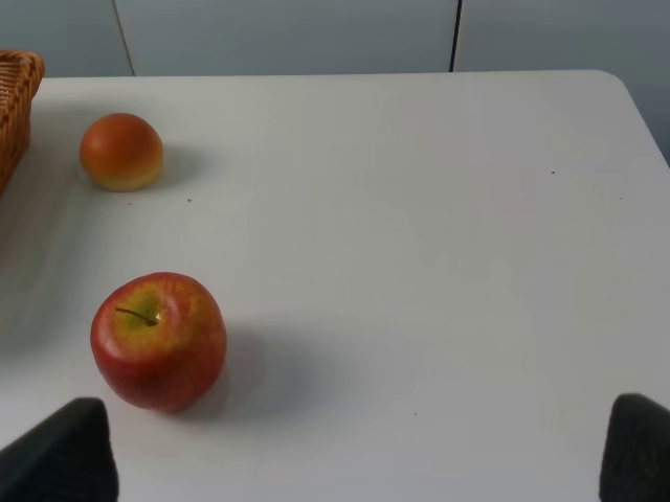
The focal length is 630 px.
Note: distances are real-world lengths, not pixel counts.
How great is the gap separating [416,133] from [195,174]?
0.21 meters

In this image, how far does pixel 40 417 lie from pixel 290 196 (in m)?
0.25

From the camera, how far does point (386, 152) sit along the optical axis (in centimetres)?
57.2

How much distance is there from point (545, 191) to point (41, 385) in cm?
41.1

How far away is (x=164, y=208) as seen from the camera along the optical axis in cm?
52.7

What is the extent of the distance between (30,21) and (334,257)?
549 mm

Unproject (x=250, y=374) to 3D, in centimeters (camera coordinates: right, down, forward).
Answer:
(-5.4, 7.9, 41.7)

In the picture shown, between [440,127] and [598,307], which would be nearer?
[598,307]

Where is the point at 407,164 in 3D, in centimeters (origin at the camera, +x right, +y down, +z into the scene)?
(6.6, -8.1, 55.9)

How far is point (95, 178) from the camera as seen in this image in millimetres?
529

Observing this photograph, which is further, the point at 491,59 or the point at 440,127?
the point at 491,59

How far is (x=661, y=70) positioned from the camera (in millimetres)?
770

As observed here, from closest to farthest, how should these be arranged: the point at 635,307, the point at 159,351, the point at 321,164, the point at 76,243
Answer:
the point at 159,351 → the point at 635,307 → the point at 76,243 → the point at 321,164

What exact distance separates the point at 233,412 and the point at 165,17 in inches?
21.39

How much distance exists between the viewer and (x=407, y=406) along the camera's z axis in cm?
39.9

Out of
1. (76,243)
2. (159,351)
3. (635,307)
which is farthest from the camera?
(76,243)

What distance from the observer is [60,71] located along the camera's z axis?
82.3 cm

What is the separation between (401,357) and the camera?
0.42 m

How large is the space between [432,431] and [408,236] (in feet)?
0.55

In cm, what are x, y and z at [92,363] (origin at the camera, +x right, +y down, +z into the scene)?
(-16.1, 7.2, 42.7)

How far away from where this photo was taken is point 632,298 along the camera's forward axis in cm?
45.4

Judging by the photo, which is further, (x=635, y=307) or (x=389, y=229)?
(x=389, y=229)

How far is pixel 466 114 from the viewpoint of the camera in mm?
608
